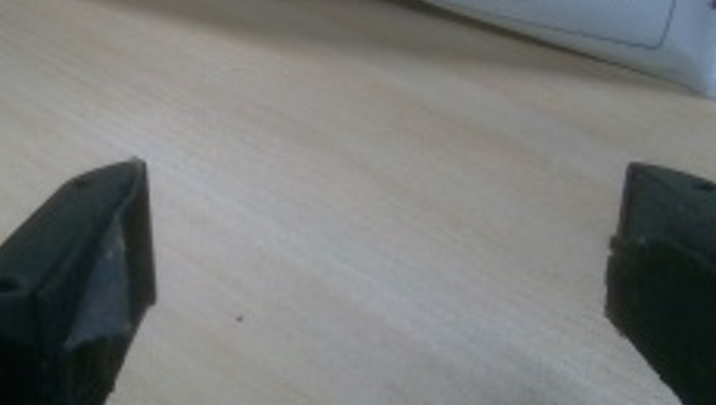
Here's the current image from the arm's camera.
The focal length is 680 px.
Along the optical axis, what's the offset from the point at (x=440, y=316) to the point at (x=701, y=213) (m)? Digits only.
-0.064
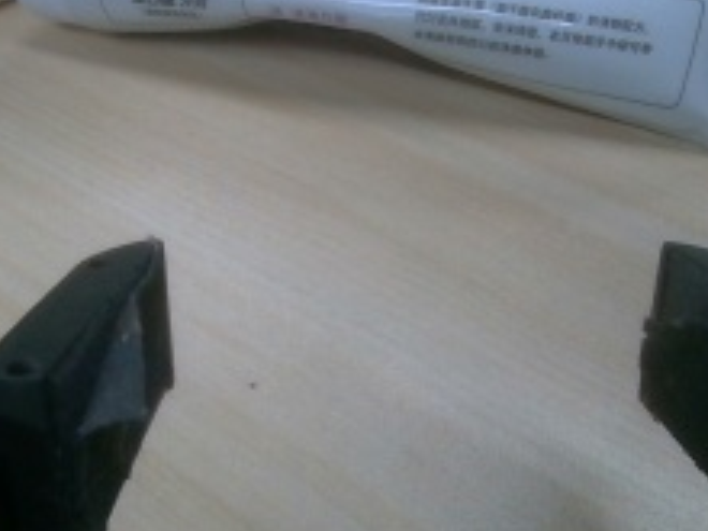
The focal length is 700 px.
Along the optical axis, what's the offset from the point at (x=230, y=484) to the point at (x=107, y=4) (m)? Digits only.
0.048
